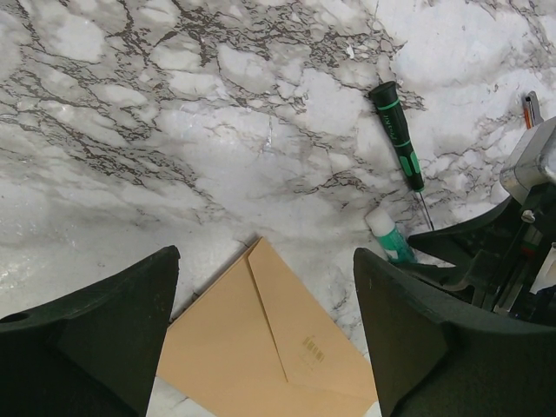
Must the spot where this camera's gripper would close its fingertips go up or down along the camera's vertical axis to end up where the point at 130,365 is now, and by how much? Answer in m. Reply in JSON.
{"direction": "down", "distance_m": 0.027}

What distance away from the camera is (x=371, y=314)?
119 mm

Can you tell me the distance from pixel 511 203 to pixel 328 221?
0.12m

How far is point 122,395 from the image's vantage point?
96mm

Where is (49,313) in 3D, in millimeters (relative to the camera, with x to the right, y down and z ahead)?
(-53, 23, 77)

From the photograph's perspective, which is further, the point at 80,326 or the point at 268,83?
the point at 268,83

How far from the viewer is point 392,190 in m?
0.29

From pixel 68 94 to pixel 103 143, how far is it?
28mm

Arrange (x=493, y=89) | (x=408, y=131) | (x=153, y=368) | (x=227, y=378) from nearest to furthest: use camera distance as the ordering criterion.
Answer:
(x=153, y=368)
(x=227, y=378)
(x=408, y=131)
(x=493, y=89)

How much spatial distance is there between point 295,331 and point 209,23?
22.0cm

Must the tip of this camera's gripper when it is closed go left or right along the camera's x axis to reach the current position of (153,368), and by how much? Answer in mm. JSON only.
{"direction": "left", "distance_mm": 38}

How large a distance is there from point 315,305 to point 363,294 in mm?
146

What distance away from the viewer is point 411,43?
0.892ft

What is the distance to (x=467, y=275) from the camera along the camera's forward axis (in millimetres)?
199

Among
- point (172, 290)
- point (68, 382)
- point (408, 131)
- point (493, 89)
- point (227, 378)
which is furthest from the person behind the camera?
point (493, 89)

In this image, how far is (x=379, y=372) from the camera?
0.11 m

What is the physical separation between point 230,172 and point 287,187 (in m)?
0.04

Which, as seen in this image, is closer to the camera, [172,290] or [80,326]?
[80,326]

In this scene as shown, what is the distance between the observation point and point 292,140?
23.6 centimetres

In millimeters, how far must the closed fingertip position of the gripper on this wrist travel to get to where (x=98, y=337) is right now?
77

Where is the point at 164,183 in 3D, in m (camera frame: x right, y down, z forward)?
(-0.069, -0.017, 0.201)

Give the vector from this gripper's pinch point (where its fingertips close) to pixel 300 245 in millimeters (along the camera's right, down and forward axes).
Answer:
(21, 6, 106)

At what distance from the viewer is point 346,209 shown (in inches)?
10.66

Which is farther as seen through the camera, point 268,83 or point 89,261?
point 268,83

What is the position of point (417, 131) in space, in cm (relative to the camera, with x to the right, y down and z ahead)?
(11.8, -7.0, 29.3)

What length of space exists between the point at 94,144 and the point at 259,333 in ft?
0.54

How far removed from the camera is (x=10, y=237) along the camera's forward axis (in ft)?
0.56
